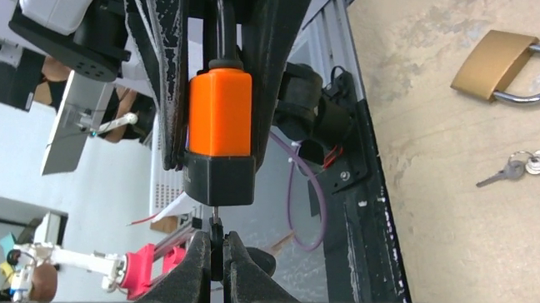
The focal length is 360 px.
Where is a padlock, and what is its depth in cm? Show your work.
Location: (502, 53)
Opposite edges: (506, 101), (518, 34)
Apparent size = sqrt((518 - 506)**2 + (101 - 34)**2) = 68 px
True size ~ 6.8 cm
Depth = focal length * true size / apparent size = 360 * 6.8 / 68 = 36.0 cm
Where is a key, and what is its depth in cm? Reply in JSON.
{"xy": [511, 172], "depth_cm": 34.2}
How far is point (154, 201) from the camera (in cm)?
96.5
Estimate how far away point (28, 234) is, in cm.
272.8
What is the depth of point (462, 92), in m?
0.409
